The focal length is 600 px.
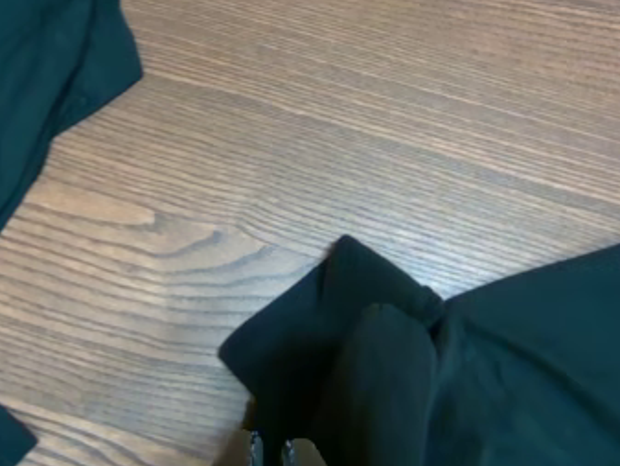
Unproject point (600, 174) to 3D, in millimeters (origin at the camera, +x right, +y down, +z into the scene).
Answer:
(188, -38, 399)

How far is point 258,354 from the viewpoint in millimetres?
328

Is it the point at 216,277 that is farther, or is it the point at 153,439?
the point at 216,277

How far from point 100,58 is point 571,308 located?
1.052 ft

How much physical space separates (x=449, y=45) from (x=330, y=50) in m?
0.083

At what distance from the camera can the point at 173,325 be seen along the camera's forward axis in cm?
32.8

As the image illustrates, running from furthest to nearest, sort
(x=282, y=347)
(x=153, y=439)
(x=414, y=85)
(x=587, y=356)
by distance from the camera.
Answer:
(x=414, y=85) > (x=587, y=356) > (x=282, y=347) > (x=153, y=439)

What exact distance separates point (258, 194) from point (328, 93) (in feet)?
0.278

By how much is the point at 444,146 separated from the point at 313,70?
0.097 metres

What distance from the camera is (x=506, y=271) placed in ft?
1.207

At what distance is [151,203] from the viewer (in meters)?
0.349

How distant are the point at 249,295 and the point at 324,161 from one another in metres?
0.097

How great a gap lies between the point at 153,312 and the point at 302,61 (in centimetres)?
18.8

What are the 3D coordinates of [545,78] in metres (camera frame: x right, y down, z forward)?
(0.159, -0.105, 0.417)

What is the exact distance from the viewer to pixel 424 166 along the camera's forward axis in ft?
1.254

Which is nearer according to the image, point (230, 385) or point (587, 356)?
point (230, 385)

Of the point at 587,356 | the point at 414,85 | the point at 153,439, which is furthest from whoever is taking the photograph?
the point at 414,85

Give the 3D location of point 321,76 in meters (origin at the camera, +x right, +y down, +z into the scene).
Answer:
(0.006, -0.101, 0.393)

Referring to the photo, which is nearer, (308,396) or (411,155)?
(308,396)

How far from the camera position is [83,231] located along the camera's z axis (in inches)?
13.28

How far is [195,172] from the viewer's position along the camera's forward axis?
35.9cm

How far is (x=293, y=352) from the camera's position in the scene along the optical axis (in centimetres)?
33.1

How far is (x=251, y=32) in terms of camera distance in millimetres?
396
